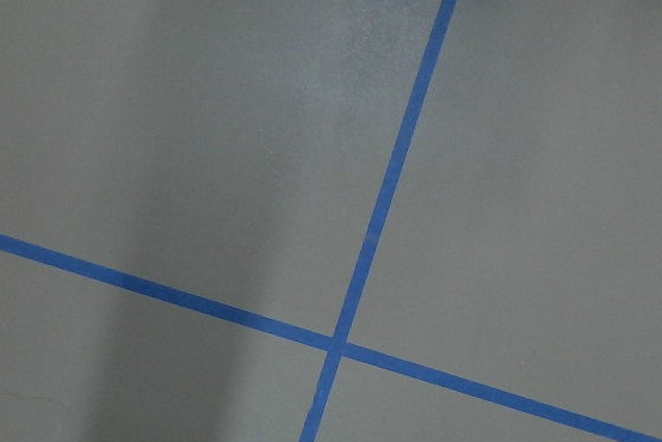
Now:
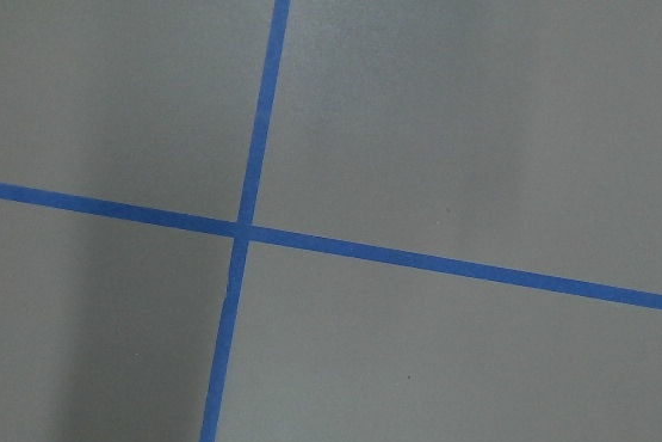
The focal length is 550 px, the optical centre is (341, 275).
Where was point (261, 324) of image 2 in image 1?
[341, 438]
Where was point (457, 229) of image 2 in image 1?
[540, 372]
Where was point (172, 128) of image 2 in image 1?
[285, 239]
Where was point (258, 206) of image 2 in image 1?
[355, 324]
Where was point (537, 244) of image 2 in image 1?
[613, 396]
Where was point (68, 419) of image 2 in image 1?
out of view
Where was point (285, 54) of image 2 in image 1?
[402, 183]
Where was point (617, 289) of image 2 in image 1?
out of view
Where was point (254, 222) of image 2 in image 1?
[349, 339]
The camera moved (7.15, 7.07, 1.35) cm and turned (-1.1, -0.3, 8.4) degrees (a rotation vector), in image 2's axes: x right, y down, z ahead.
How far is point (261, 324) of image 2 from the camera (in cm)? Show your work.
In image 1: (341, 438)
Lens distortion: small
With the camera's turn undone = (341, 438) rotated by (1.1, 0.3, -8.4) degrees = (367, 425)
Shift in x = 367 - 261 = 106 px
Pixels from centre = 367 - 341 = 26 px
Depth = (focal length · move right - pixels from centre · move ahead) / shift = (550 · 7.15 - 26 · 1.35) / 106 = (3932.5 - 35.1) / 106 = 3897.4 / 106 = 36.8 cm
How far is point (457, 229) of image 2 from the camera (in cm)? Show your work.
In image 1: (540, 372)
Lens distortion: small
With the camera's turn undone = (540, 372) rotated by (1.1, 0.3, -8.4) degrees = (554, 331)
Shift in y = 331 - 229 = 102 px
Pixels from centre = 331 - 275 = 56 px
Depth = (focal length · move down - pixels from centre · move ahead) / shift = (550 · 7.07 - 56 · 1.35) / 102 = (3888.5 - 75.6) / 102 = 3812.9 / 102 = 37.4 cm
